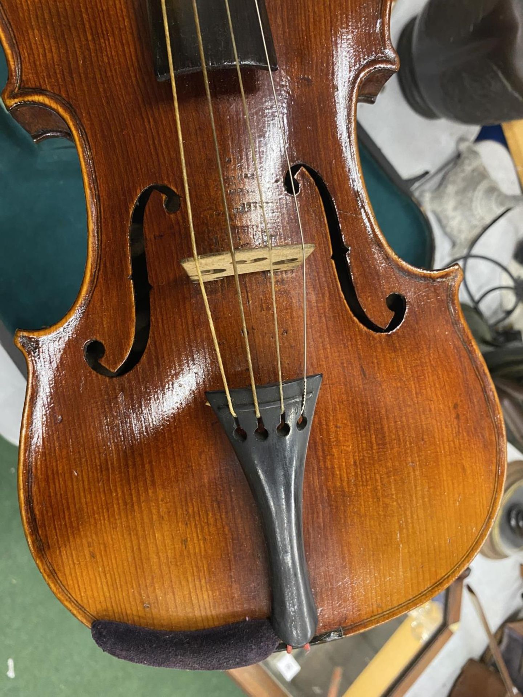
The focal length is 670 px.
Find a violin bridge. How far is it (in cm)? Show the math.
Pixel: (246, 261)
Edge pixels: (185, 268), (313, 250)
Span in pixels = √((313 − 185)² + (268 − 250)²) = 129 px
Physical span ≈ 5.1 cm
Depth = focal length × physical span / span in pixels = 670 × 5.1 / 129 = 26.5 cm
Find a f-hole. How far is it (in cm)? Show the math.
Pixel: (138, 288)
Edge pixels: (113, 376), (159, 185)
Span in pixels = √((159 − 113)² + (376 − 185)²) = 196 px
Physical span ≈ 8.2 cm
Depth = focal length × physical span / span in pixels = 670 × 8.2 / 196 = 28.0 cm
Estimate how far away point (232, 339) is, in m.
0.273
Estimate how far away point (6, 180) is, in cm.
36.2
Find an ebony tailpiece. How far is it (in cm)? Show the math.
Pixel: (278, 492)
Edge pixels: (266, 385), (297, 644)
Span in pixels = √((297 − 266)² + (644 − 385)²) = 261 px
Physical span ≈ 10.0 cm
Depth = focal length × physical span / span in pixels = 670 × 10.0 / 261 = 25.7 cm
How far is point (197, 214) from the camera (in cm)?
27.9
